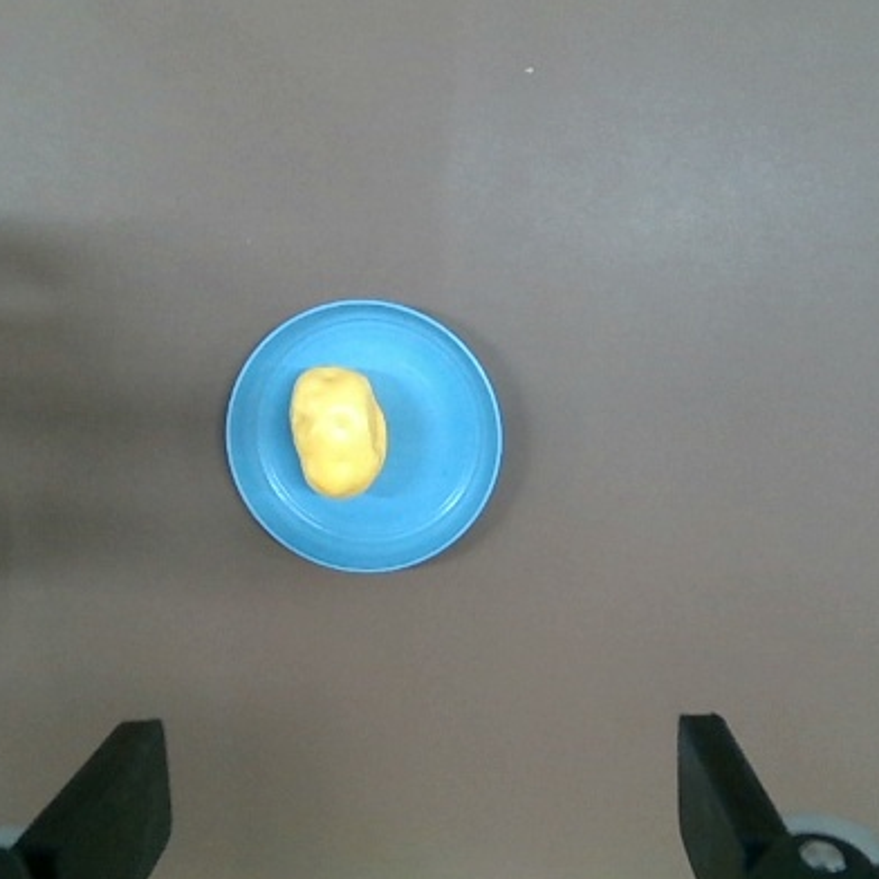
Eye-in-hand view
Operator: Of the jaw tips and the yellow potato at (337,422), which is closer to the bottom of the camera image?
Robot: the jaw tips
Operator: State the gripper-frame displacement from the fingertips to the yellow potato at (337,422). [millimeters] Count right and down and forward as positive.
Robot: [-81, -6, 424]
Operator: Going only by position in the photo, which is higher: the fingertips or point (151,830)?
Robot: the fingertips
